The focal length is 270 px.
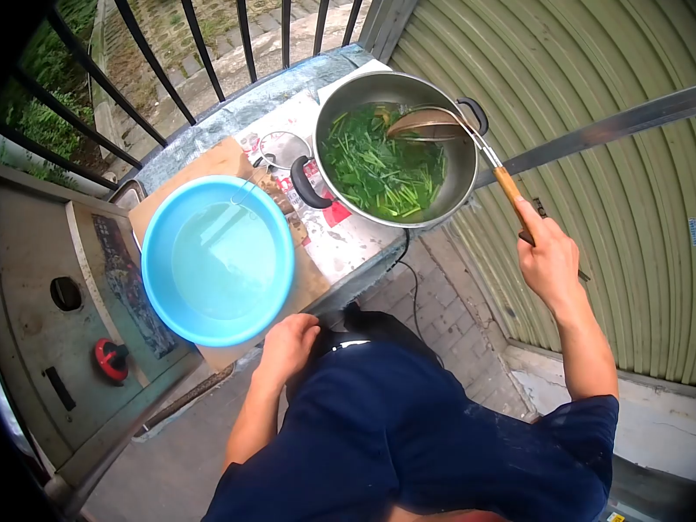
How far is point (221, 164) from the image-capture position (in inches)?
23.33

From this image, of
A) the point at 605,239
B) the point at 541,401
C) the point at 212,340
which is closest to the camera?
the point at 212,340

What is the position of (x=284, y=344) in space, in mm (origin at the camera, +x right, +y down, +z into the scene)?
(-109, 141, 432)

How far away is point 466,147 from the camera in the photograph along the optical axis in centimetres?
49.9

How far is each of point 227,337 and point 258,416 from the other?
190mm

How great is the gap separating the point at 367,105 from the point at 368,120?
0.042 metres

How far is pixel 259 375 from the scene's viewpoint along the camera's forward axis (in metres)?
0.417

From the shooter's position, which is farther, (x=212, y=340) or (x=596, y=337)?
(x=212, y=340)

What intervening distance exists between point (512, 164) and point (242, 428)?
29.37 inches

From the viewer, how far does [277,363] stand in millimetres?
420

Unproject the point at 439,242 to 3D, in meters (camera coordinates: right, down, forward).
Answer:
(0.561, -0.116, 1.570)

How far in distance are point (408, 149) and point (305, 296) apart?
0.412 metres

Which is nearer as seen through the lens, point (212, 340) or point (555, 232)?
point (555, 232)

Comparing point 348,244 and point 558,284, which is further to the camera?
point 348,244

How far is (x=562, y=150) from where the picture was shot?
0.341m

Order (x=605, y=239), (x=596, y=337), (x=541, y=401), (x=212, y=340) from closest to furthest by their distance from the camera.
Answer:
(x=596, y=337) → (x=212, y=340) → (x=605, y=239) → (x=541, y=401)

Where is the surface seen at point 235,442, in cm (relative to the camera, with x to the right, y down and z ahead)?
(-20.8, 31.6, 35.9)

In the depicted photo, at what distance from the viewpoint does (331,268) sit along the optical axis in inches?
25.60

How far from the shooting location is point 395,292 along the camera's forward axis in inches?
60.21

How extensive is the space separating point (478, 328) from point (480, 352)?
0.188 m

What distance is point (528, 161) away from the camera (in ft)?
1.407

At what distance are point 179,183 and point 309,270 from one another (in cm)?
42.0

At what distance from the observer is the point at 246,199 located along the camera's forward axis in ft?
1.684
